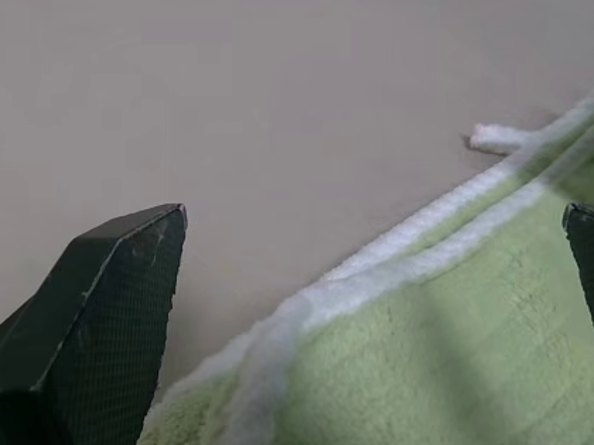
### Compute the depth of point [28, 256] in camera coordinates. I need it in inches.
6.2

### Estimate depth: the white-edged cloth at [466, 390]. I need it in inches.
5.5

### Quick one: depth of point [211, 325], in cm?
14.5

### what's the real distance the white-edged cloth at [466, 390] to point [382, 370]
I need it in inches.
0.9

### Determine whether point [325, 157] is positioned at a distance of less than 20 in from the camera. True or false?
true

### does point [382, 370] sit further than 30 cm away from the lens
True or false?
false

